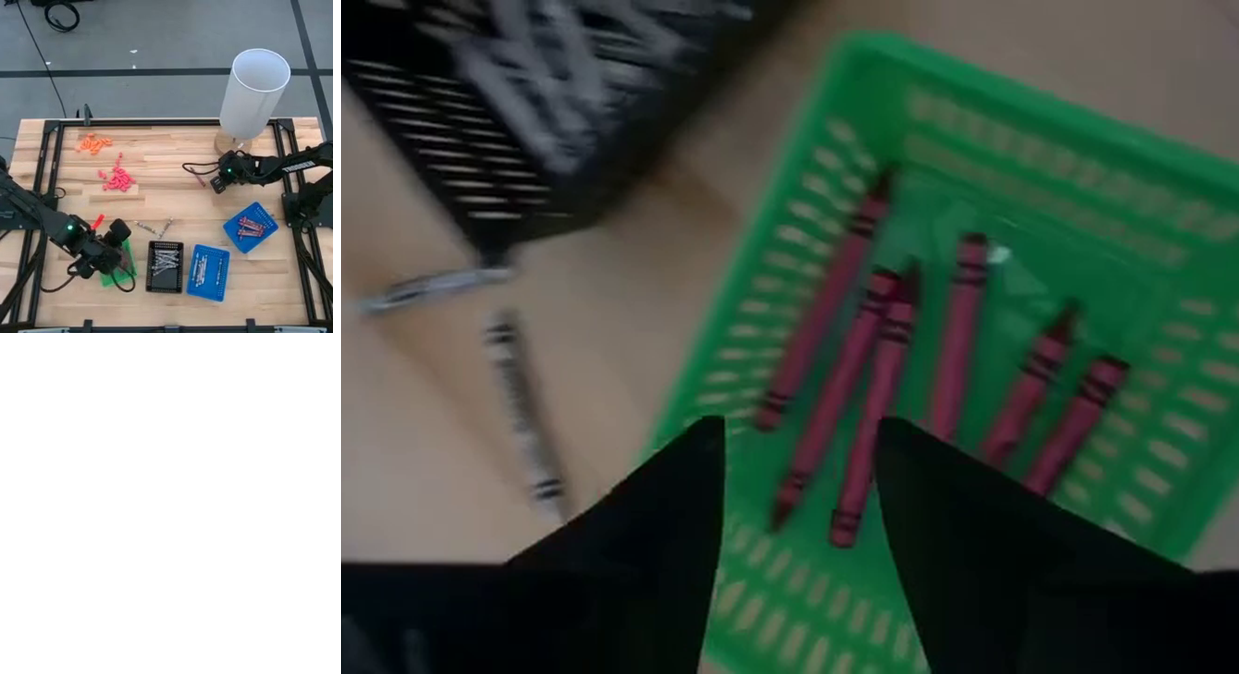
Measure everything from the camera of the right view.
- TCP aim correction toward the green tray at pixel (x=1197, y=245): 97 millimeters to the right; 28 millimeters up
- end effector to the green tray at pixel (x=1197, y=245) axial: 47 millimeters
